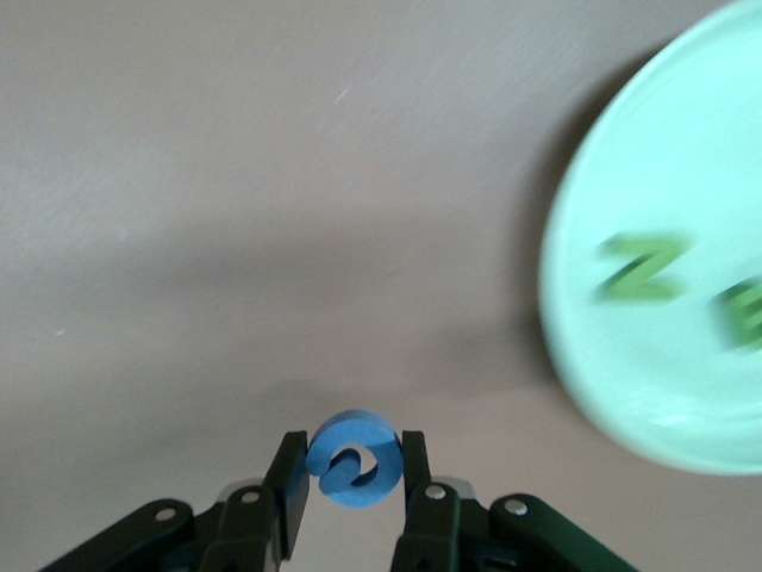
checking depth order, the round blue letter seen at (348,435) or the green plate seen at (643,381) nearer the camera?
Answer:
the round blue letter
